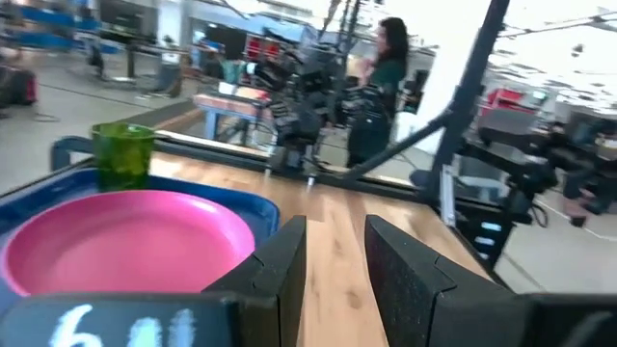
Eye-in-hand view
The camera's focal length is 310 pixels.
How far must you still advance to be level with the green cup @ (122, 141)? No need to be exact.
34 cm.
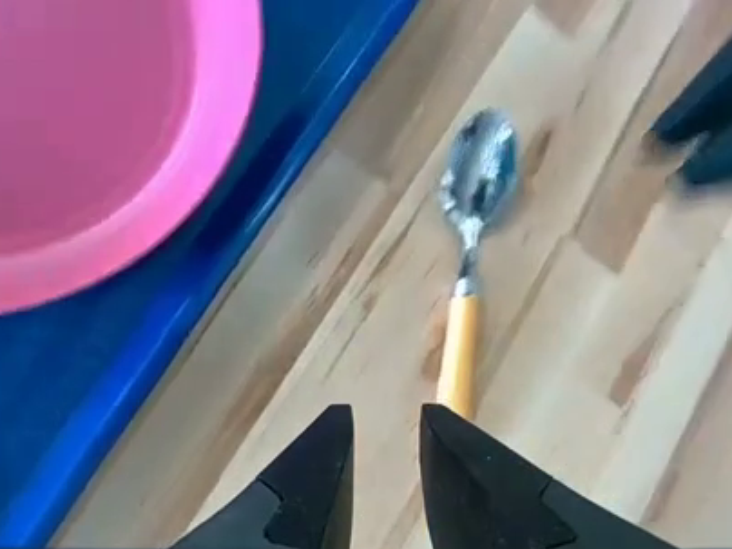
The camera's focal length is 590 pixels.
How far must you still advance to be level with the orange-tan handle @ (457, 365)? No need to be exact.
19 cm.
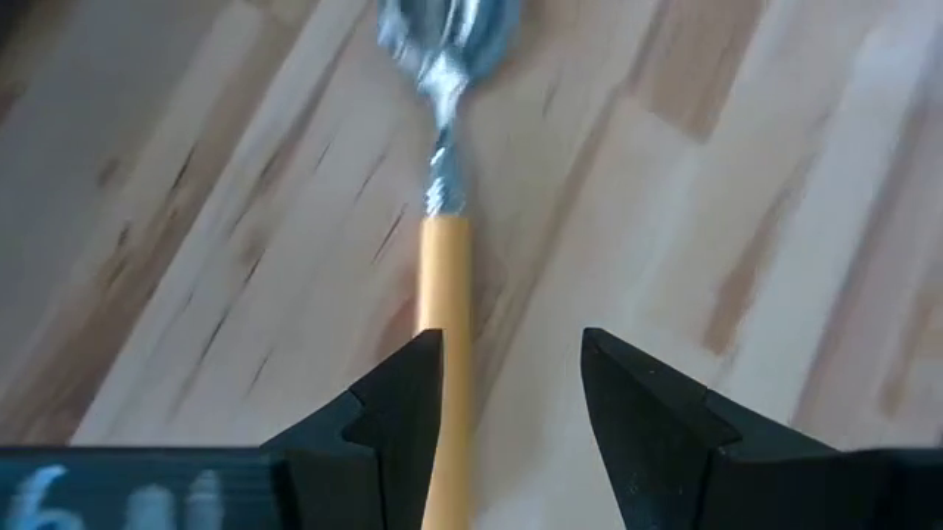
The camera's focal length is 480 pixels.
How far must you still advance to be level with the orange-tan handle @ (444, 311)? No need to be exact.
3 cm.
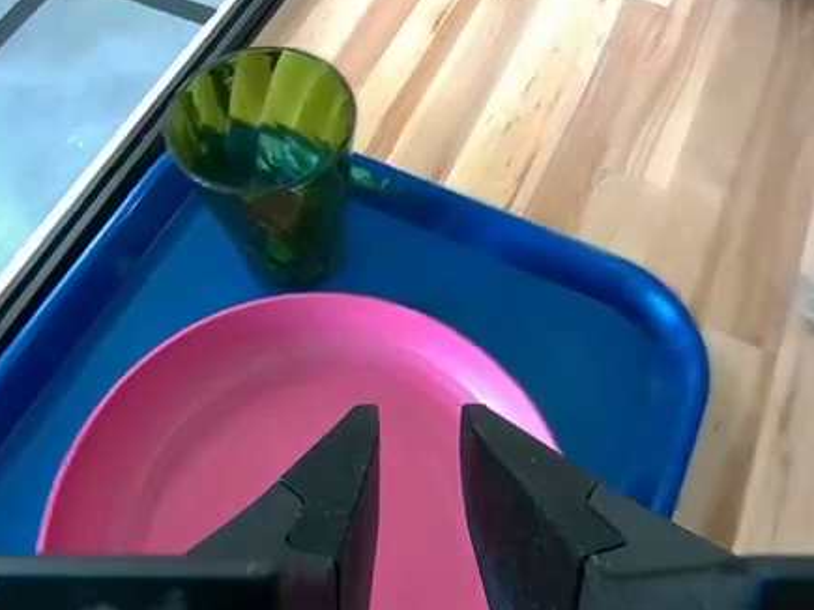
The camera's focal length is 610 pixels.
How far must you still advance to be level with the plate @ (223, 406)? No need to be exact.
19 cm.
